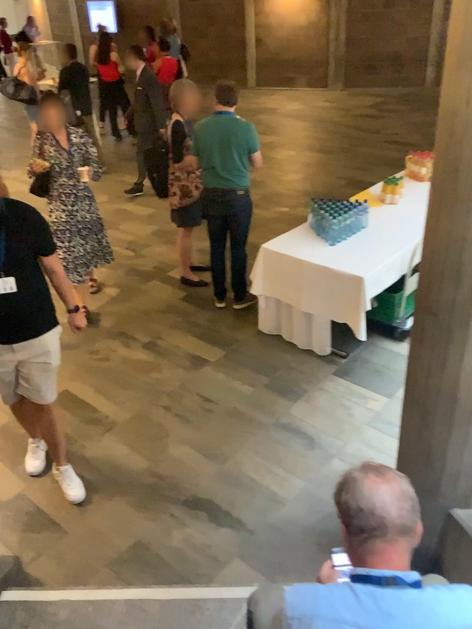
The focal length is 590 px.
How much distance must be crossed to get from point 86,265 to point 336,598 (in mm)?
4078

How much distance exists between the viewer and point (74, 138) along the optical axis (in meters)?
4.56

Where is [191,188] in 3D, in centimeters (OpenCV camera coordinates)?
(-35, -101, 468)

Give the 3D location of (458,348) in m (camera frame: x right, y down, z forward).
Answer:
(0.78, 0.12, 2.08)

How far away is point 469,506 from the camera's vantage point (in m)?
2.37

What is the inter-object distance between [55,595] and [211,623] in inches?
28.8

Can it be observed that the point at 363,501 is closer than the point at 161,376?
Yes

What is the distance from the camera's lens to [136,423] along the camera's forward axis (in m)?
3.73

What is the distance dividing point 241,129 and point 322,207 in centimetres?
81

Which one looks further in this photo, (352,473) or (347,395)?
(347,395)

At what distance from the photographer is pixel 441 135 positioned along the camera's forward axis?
6.01 feet

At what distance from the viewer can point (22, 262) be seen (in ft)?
9.07

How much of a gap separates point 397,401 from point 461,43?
2.53 meters

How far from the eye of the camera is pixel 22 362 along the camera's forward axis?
9.56 feet

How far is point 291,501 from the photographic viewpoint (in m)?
3.13

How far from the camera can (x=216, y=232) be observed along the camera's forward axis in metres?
4.71

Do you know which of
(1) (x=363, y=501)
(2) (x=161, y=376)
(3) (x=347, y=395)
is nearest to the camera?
(1) (x=363, y=501)

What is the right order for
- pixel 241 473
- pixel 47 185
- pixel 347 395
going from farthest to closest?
1. pixel 47 185
2. pixel 347 395
3. pixel 241 473

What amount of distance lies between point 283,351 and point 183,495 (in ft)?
4.90

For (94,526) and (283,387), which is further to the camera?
(283,387)

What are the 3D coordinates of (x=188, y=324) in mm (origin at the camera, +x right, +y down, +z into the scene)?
(-380, 76, 4760)

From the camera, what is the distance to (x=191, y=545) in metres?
2.93

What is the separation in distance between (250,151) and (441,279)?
2634mm
